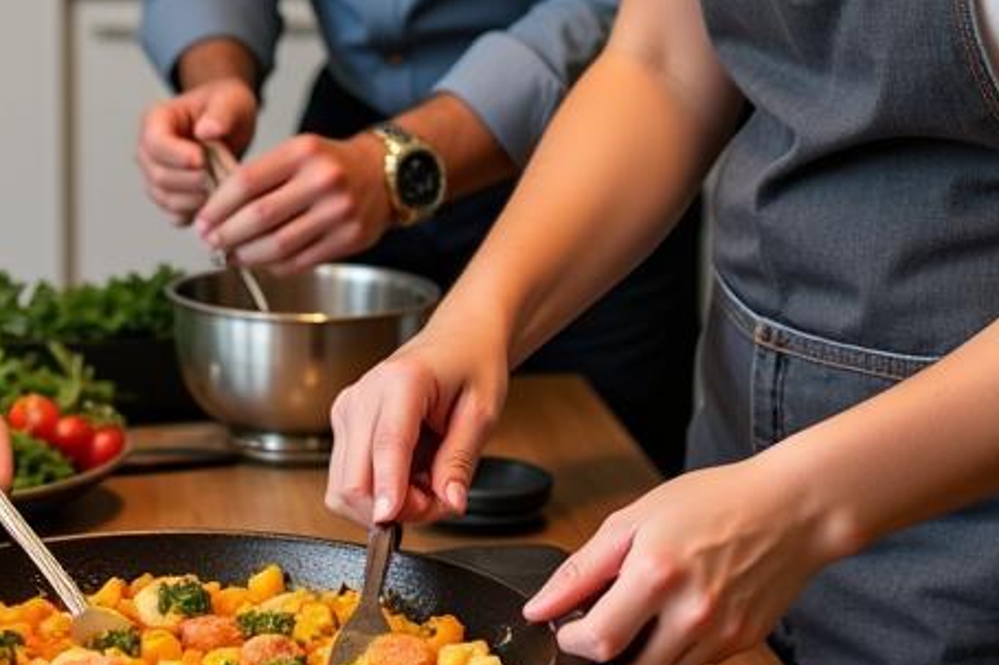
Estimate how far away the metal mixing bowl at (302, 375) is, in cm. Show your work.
Edge pixels: (167, 297), (439, 297)
Real span ~ 19.1 cm
Span in pixels = 439 - 167 = 272 px
Focal length ~ 2720 px
Distance from the camera = focal length * real span / span in pixels = 2720 * 19.1 / 272 = 191.0 cm
